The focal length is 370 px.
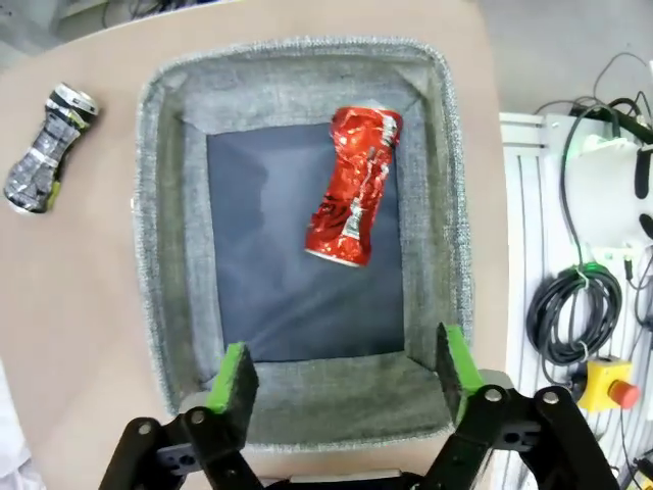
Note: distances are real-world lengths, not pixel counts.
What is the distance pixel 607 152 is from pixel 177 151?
0.47 m

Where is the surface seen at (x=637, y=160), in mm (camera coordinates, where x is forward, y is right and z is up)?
(292, 338, 98)

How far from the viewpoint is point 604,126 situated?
0.43 m

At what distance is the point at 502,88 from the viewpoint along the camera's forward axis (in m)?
0.96

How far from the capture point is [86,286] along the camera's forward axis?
0.32 m

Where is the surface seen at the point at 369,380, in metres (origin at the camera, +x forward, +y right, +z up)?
(0.309, 0.038, -0.113)

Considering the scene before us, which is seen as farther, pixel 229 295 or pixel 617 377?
pixel 617 377

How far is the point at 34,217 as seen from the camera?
0.31m

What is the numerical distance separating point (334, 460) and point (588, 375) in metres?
0.39

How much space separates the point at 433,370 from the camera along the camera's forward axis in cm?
30.0

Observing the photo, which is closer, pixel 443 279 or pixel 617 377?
pixel 443 279

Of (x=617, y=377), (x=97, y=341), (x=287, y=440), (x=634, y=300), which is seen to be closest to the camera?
(x=287, y=440)

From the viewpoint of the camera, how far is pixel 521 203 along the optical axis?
0.44 m

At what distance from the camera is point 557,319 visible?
16.94 inches

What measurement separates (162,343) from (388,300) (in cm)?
18.6

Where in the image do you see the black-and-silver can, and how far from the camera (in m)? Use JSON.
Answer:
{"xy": [46, 148], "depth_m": 0.270}

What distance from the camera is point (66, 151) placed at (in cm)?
30.2

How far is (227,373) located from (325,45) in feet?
0.70
